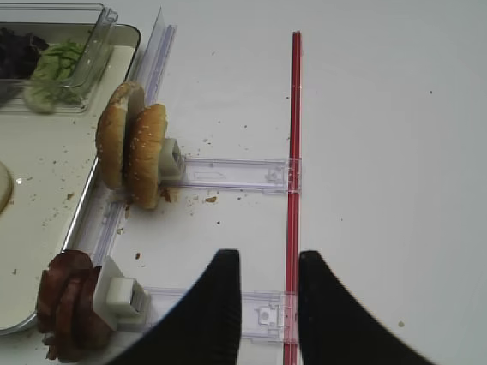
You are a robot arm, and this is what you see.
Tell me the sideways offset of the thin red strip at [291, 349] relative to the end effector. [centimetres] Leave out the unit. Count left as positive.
-1.7
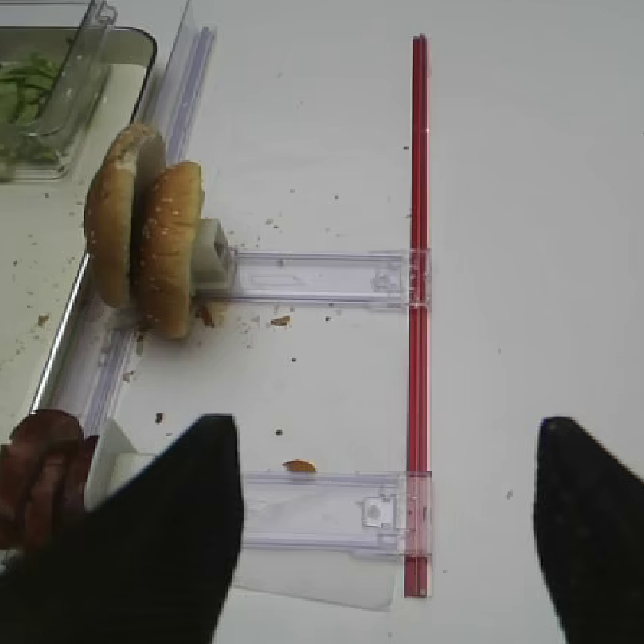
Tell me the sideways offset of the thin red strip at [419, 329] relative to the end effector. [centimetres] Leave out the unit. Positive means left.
-1.9
